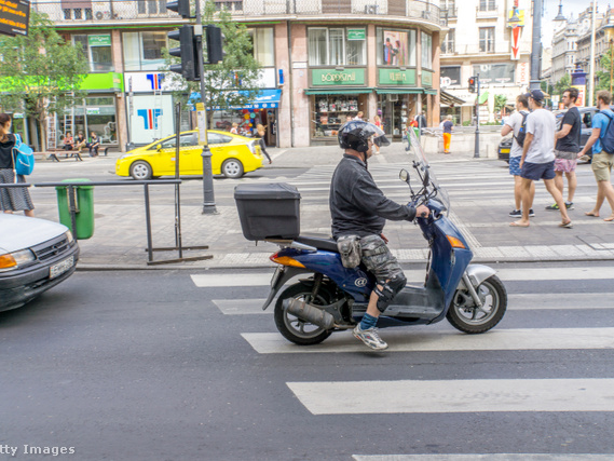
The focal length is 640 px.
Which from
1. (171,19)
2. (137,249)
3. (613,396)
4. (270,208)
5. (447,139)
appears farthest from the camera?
(171,19)

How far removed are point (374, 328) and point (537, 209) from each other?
6884 mm

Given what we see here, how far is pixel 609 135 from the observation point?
9299 mm

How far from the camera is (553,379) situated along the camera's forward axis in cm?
415

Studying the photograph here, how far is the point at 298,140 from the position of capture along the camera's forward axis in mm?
36329

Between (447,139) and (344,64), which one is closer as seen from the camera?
(447,139)

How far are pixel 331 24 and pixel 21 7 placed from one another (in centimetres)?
2818

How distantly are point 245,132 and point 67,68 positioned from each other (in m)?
9.34

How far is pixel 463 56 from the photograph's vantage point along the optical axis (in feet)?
198

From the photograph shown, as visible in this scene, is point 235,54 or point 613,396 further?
point 235,54

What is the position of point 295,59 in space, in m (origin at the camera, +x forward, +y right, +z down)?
(35.80, -0.66, -9.50)

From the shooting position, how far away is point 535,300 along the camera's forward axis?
6.00m

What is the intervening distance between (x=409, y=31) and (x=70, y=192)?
33.6 meters

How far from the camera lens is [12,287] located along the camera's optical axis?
5.64 meters

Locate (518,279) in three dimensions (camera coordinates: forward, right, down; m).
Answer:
(6.80, 2.25, 0.52)

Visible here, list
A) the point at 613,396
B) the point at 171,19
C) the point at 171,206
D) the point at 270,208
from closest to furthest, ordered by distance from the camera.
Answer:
the point at 613,396, the point at 270,208, the point at 171,206, the point at 171,19

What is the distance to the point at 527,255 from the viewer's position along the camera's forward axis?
25.4 feet

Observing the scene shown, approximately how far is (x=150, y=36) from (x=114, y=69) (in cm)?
277

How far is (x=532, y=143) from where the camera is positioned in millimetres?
8979

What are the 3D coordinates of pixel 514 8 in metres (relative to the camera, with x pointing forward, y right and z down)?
(53.21, 17.27, -18.53)

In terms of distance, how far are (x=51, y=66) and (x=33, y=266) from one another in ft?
90.2

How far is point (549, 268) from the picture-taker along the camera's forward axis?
23.7 ft

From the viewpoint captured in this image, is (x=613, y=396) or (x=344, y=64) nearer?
(x=613, y=396)
